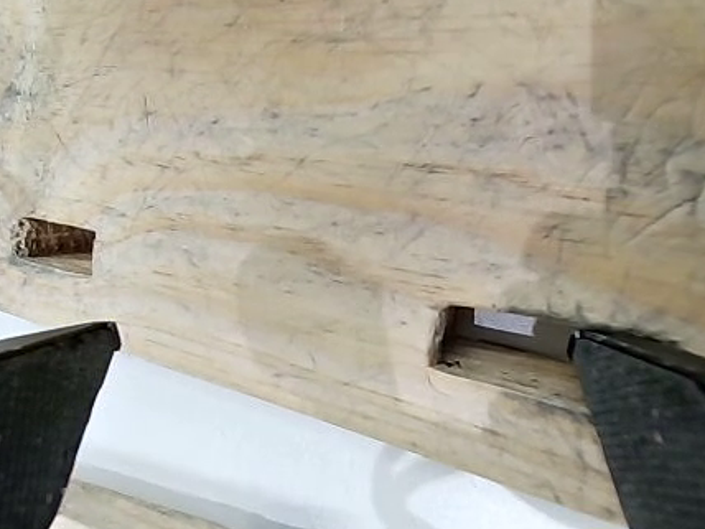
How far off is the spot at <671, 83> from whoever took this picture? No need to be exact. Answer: 3 inches.
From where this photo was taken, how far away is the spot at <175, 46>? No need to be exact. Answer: 5 inches.
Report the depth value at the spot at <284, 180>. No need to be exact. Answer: 4 inches.
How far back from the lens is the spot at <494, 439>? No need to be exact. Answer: 4 inches.
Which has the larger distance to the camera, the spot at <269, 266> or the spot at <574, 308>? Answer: The spot at <269, 266>.
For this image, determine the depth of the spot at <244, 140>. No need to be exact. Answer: 5 inches.
